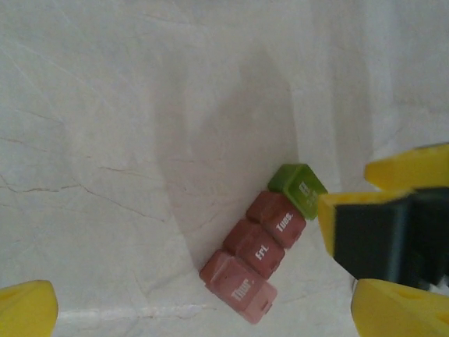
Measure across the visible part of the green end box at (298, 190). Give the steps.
True span ≈ 2.9 cm
Edges: (290, 201), (313, 172)
Span in the image = √((313 - 290)² + (201 - 172)²) = 37 px
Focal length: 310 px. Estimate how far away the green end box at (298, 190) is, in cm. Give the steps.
Depth = focal length × true span / span in the image = 310 × 2.9 / 37 = 24.3 cm
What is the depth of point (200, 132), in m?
0.212
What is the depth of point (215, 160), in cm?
22.0
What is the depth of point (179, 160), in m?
0.207
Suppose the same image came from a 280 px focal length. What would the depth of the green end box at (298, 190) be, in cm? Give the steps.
Depth = focal length × true span / span in the image = 280 × 2.9 / 37 = 21.9 cm
